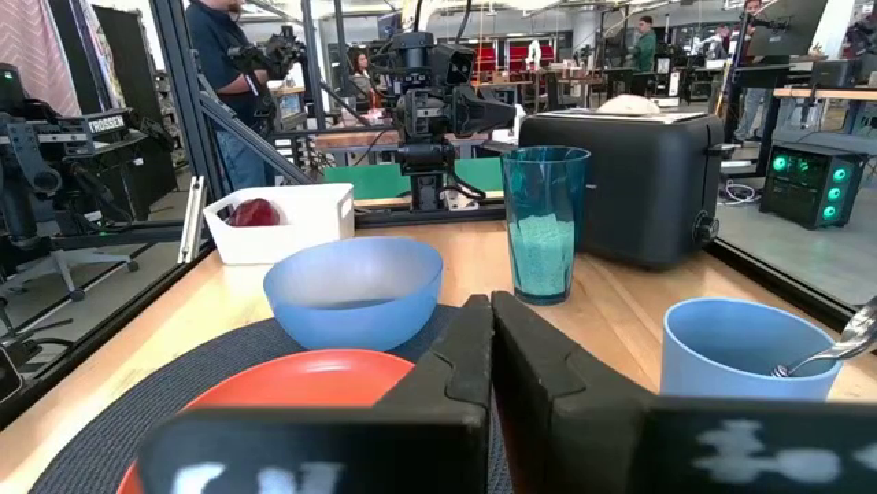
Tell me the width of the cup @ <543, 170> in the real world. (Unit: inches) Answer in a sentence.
To fit around the cup @ <543, 170>, the fingers should spread 2.9 in.
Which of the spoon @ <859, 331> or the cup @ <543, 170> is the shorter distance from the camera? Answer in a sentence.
Measured from the camera, the closer of the spoon @ <859, 331> and the cup @ <543, 170> is the spoon.
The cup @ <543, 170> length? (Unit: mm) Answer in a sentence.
The length of the cup @ <543, 170> is about 170 mm.
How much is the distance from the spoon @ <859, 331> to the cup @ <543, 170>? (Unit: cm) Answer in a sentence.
A string stretched from the spoon @ <859, 331> to the cup @ <543, 170> would measure 26.0 cm.
